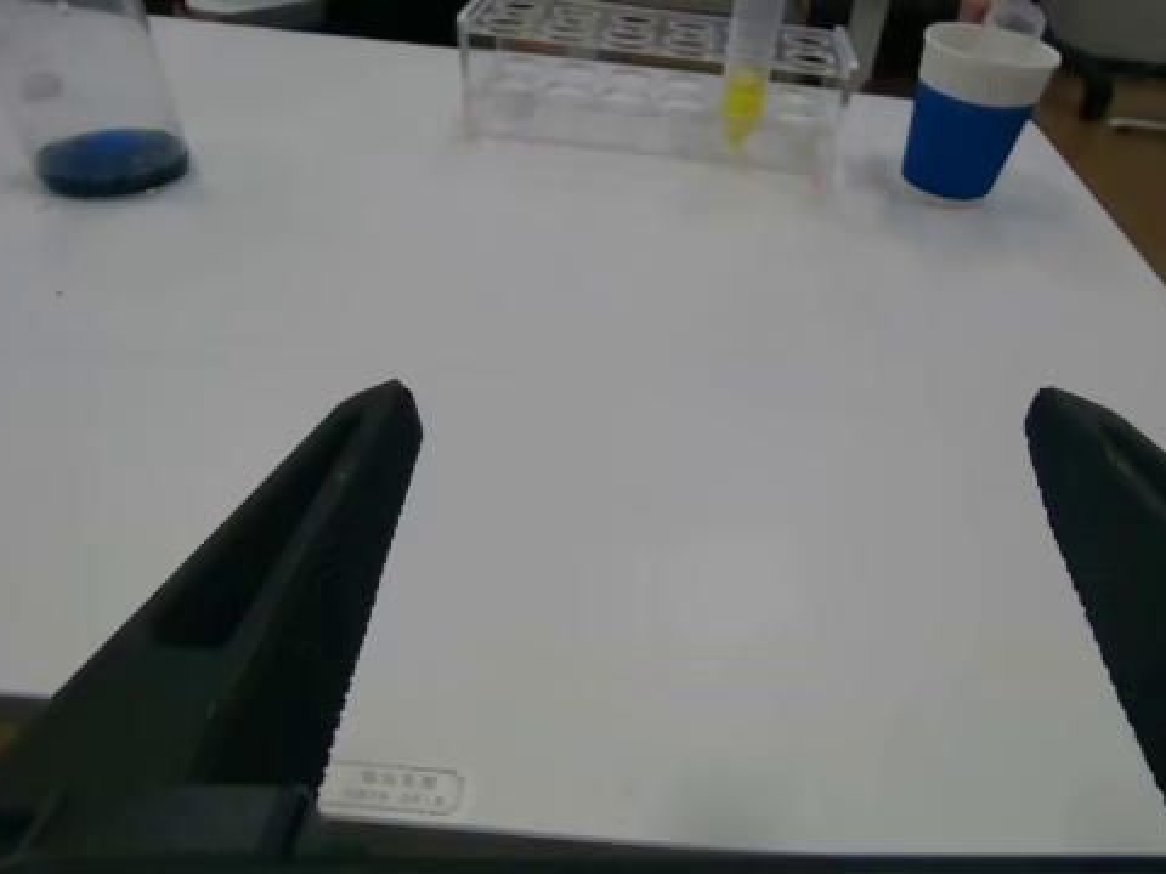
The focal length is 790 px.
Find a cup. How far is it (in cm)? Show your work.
Location: (987, 69)
Edge pixels: (915, 105), (1023, 123)
Span in pixels = sqrt((1023 - 915)^2 + (123 - 105)^2) = 109 px
True span ≈ 6.2 cm
Distance = focal length * true span / span in pixels = 790 * 6.2 / 109 = 44.9 cm
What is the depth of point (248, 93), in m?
0.532
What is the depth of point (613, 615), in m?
0.258
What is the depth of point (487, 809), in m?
0.209
